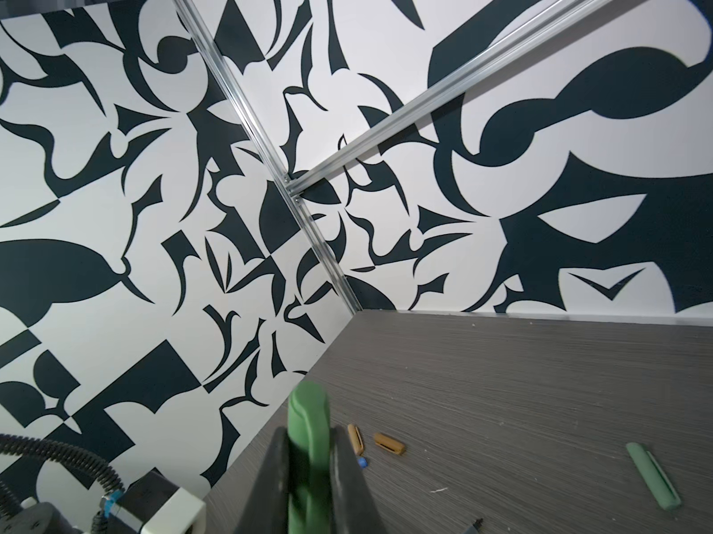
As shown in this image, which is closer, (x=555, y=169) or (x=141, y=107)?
(x=555, y=169)

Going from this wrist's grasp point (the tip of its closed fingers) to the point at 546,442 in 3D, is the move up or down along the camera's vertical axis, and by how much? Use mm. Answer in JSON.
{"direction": "down", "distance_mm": 155}

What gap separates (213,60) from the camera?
28.60 inches

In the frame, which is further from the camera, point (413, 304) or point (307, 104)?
point (413, 304)

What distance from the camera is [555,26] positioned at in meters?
0.384

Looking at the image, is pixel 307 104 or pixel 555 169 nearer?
pixel 555 169

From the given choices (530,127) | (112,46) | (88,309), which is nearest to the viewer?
(530,127)

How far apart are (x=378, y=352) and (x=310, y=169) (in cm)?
46.4

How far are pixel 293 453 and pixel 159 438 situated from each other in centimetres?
72.6

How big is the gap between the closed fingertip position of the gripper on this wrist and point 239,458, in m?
0.690

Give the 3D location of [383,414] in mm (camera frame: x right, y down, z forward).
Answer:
(45, 254, 560)

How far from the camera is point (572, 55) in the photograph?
416 millimetres

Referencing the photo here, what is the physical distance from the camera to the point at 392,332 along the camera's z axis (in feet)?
2.496

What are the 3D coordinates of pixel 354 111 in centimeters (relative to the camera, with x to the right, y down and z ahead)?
(-0.8, -29.3, 61.4)

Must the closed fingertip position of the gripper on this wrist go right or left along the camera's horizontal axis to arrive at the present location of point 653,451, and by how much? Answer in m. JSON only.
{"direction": "right", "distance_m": 0.324}

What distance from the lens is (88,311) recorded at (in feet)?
1.724

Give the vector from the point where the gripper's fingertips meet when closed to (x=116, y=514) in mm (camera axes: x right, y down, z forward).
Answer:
(-119, 80, 56)

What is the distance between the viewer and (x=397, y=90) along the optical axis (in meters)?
0.545

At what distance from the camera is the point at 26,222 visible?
472mm

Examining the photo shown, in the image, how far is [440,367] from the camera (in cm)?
59.6

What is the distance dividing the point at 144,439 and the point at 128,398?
0.308ft

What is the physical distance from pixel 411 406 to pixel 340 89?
582 mm

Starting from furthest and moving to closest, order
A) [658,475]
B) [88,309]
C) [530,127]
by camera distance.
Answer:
1. [88,309]
2. [530,127]
3. [658,475]

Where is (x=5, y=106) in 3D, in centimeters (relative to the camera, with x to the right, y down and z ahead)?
(-65.5, -28.6, 46.5)

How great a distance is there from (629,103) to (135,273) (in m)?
0.842

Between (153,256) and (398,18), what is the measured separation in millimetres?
633

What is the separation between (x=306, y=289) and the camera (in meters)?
0.881
